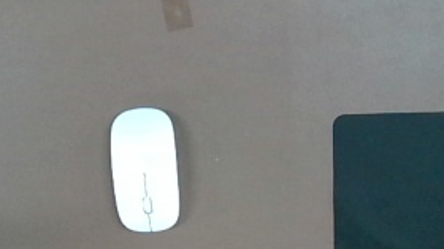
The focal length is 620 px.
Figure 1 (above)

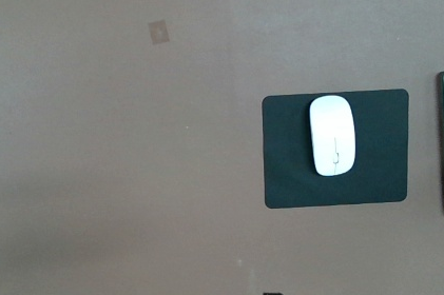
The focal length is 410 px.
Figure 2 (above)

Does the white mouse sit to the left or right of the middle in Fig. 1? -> Left
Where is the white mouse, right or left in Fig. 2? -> Right
